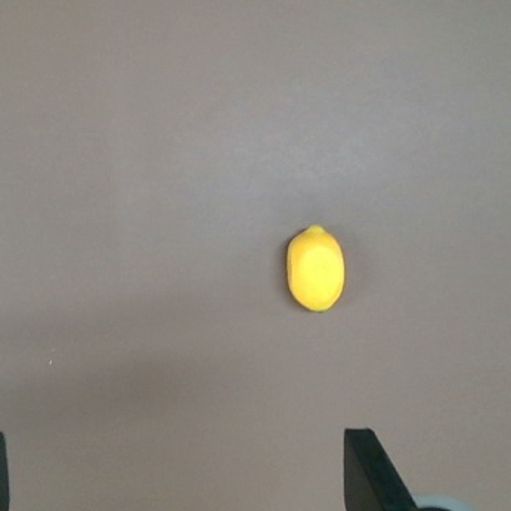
Input: From the tips of the fingers, how far is it to the lemon near [316, 260], in centimetres?
Output: approximately 44.7 cm
